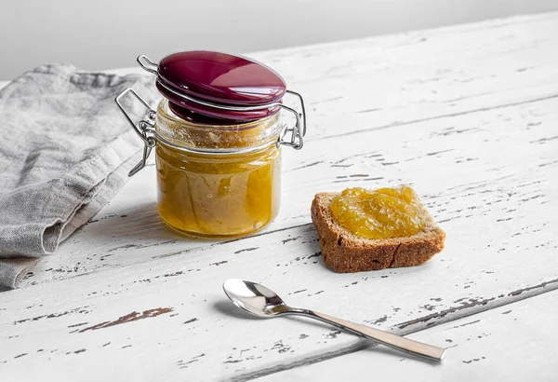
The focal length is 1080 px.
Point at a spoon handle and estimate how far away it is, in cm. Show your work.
Pixel: (378, 336)
Edges: (290, 310), (443, 357)
Size in the image = sqrt((443 - 290)^2 + (357 - 310)^2) = 160 px
True size: about 8.9 cm
Distance = focal length * true size / size in the image = 1080 * 8.9 / 160 = 60.1 cm
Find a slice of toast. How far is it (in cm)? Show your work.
Pixel: (370, 249)
Edges: (318, 235), (437, 252)
Size in the image = sqrt((437 - 318)^2 + (252 - 235)^2) = 120 px
True size: about 7.4 cm
Distance = focal length * true size / size in the image = 1080 * 7.4 / 120 = 66.6 cm
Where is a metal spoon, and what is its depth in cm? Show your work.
Pixel: (277, 307)
Edges: (223, 289), (443, 356)
Size in the image = sqrt((443 - 223)^2 + (356 - 289)^2) = 230 px
True size: about 13.4 cm
Distance = focal length * true size / size in the image = 1080 * 13.4 / 230 = 62.9 cm
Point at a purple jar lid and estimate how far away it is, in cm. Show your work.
Pixel: (219, 87)
Edges: (140, 62), (284, 94)
Size in the image = sqrt((284 - 140)^2 + (94 - 62)^2) = 148 px
True size: about 8.9 cm
Distance = focal length * true size / size in the image = 1080 * 8.9 / 148 = 64.9 cm
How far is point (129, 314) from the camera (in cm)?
63.0
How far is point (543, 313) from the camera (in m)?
0.63
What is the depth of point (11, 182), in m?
0.74
